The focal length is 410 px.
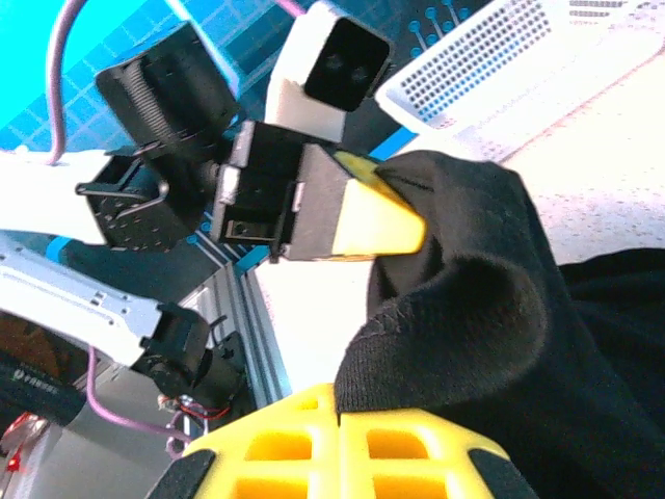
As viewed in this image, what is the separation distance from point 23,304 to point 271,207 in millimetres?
328

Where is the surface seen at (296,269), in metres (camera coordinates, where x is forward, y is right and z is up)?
(0.651, -0.060, -0.026)

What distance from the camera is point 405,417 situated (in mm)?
73

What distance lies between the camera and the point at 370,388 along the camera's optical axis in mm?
79

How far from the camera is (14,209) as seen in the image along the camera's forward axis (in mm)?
301

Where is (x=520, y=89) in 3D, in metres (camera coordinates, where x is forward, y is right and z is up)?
(0.453, 0.209, 0.184)

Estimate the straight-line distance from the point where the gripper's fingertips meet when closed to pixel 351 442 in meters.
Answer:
0.029

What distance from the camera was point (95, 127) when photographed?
61.0 cm

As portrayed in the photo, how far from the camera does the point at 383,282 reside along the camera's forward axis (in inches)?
7.57

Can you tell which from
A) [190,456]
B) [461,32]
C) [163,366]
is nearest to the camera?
[190,456]

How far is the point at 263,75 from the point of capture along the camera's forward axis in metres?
0.670

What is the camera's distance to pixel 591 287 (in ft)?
1.104

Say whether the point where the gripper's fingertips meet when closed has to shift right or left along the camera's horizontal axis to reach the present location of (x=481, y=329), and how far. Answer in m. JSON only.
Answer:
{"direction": "right", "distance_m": 0.032}

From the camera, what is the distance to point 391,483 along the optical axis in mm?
58

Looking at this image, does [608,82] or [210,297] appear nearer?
[608,82]

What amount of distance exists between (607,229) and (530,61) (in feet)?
1.286

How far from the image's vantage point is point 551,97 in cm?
48.5

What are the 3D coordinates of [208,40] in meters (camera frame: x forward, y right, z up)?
(0.623, -0.194, 0.330)

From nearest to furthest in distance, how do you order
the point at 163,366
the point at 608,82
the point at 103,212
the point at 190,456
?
the point at 190,456
the point at 103,212
the point at 163,366
the point at 608,82

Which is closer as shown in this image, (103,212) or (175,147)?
(175,147)

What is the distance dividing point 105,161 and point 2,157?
0.078m

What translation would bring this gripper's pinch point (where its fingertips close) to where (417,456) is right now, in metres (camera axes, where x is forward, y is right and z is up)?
(-0.023, 0.013, -0.001)

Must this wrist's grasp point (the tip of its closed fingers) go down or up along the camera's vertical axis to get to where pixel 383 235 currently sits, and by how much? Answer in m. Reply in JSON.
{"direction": "up", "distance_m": 0.042}

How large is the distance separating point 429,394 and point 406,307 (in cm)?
2.0

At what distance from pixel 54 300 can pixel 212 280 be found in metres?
0.397

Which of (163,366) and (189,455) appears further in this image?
(163,366)

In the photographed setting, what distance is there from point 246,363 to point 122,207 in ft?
1.105
